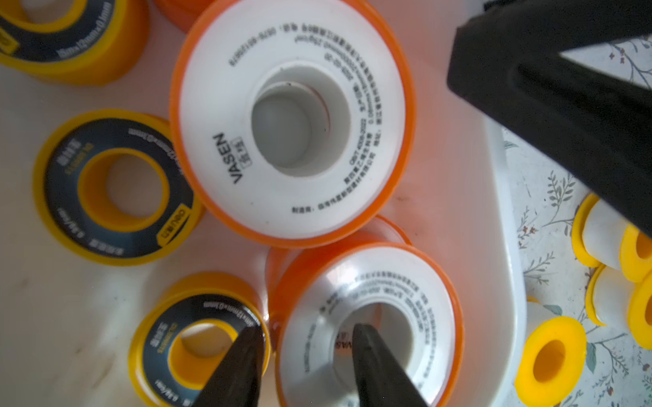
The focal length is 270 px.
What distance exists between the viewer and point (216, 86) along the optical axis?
0.068 meters

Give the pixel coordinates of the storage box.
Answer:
[500,200]

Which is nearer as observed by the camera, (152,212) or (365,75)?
(365,75)

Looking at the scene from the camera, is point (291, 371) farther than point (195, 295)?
No

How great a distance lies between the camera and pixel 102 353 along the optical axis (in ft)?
0.383

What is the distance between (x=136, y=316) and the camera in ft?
0.386

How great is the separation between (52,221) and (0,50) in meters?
0.054

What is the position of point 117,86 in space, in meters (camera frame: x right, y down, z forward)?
(-0.083, -0.044, 0.101)

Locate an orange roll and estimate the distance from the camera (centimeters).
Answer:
[413,282], 9.3 centimeters

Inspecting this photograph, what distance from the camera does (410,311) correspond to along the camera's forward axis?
0.306 ft

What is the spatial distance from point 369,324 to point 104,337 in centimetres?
11.5

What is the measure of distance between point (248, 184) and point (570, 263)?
0.759 feet

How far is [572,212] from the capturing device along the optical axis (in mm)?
186

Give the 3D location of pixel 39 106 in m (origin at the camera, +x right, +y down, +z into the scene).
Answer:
(-0.110, -0.035, 0.095)

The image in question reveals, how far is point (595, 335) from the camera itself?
0.220 metres

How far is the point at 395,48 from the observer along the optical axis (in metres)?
0.081

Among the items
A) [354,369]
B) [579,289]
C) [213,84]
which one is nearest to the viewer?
[213,84]

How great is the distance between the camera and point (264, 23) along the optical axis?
0.223 feet

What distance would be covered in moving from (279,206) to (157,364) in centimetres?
8.7
